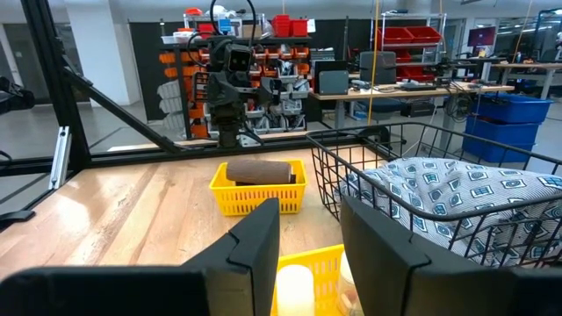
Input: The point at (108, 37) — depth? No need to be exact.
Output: 150 inches.
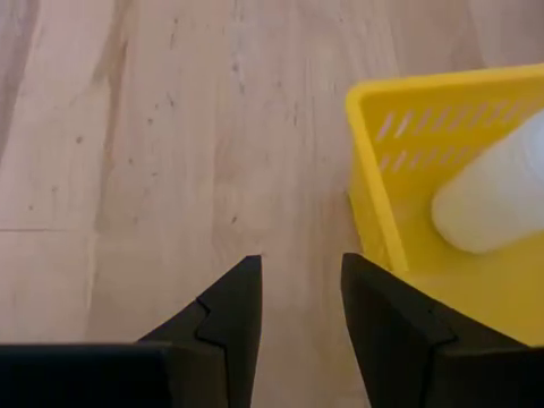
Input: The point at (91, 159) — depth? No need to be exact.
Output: 6 inches.
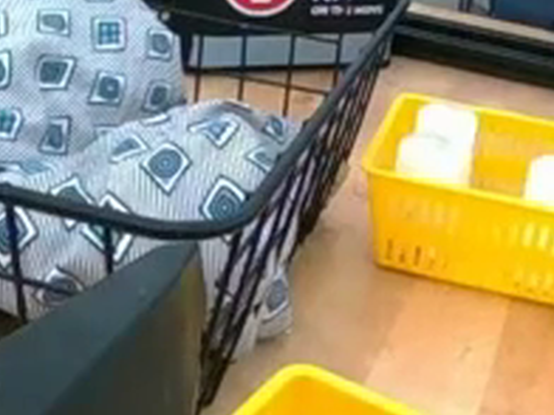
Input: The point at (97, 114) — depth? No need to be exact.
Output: 16 inches.
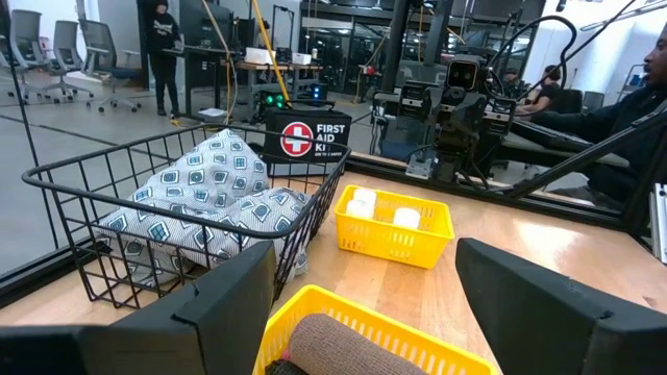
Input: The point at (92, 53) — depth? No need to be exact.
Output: 138 inches.
